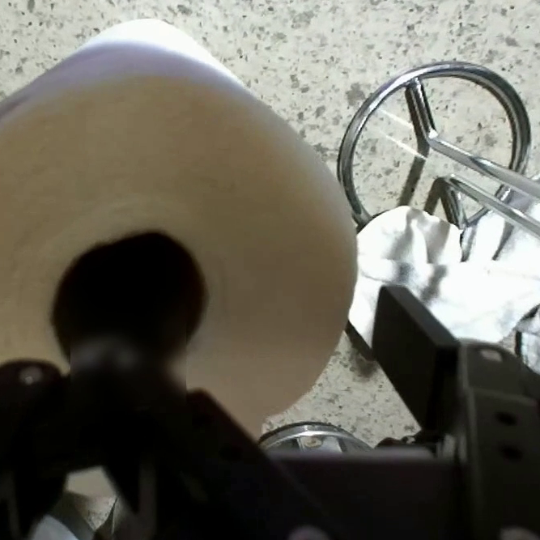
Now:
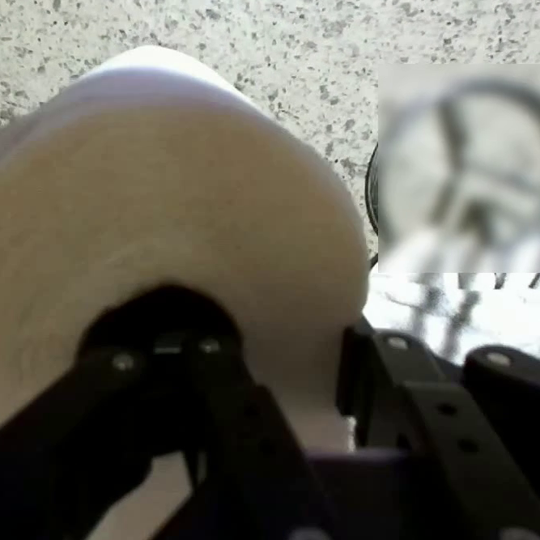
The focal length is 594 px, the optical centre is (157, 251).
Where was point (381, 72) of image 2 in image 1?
[349, 60]
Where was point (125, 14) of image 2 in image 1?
[99, 13]
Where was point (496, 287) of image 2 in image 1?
[462, 259]
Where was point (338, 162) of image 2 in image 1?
[310, 147]
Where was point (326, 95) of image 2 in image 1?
[297, 83]
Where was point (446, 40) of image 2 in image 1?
[409, 27]
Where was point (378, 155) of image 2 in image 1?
[348, 139]
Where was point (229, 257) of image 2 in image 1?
moved
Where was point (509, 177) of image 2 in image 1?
[471, 156]
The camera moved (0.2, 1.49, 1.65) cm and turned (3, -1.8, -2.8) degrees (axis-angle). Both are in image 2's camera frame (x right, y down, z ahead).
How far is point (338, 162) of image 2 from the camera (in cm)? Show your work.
In image 1: (310, 147)
Lens distortion: small
Corrected for the turn = (310, 147) rotated by (-3, 1.8, 2.8) degrees = (333, 186)
Shift in y = 186 - 162 = 24 px
Pixels from centre = 186 - 251 = -65 px
Depth = (focal length × move down - pixels from centre × move ahead) / shift = (594 × 1.49 - (-65) × 1.65) / 24 = (885.06 - (-107.25)) / 24 = 992.31 / 24 = 41.3 cm
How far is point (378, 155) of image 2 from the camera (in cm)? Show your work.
In image 1: (348, 139)
Lens distortion: small
Corrected for the turn = (348, 139) rotated by (-3, 1.8, 2.8) degrees = (372, 180)
Shift in y = 180 - 155 = 25 px
Pixels from centre = 180 - 251 = -71 px
Depth = (focal length × move down - pixels from centre × move ahead) / shift = (594 × 1.49 - (-71) × 1.65) / 25 = (885.06 - (-117.15)) / 25 = 1002.21 / 25 = 40.1 cm
